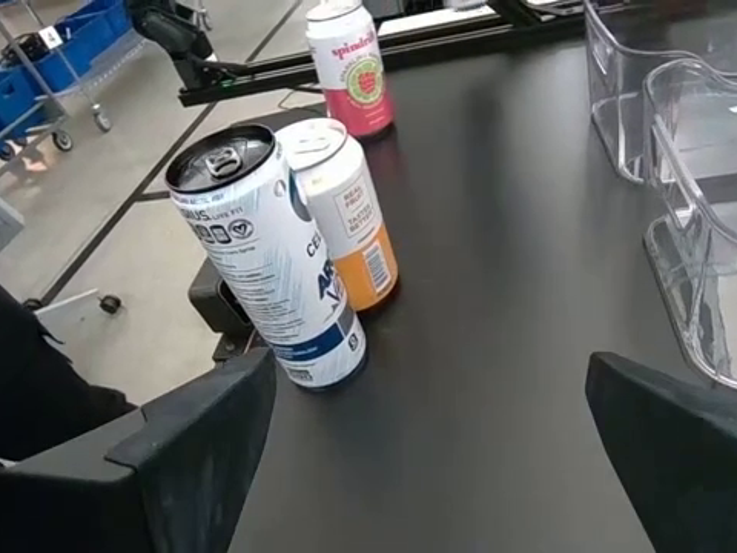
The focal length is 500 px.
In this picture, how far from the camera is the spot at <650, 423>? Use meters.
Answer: It's about 0.083 m away.
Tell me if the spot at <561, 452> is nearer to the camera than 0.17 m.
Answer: no
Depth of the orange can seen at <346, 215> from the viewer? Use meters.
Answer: I'd say 0.304 m.
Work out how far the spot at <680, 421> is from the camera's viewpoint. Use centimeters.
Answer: It's about 7.5 cm away.
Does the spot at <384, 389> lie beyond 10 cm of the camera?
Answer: yes
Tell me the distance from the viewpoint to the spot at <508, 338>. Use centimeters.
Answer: The depth is 31.7 cm.
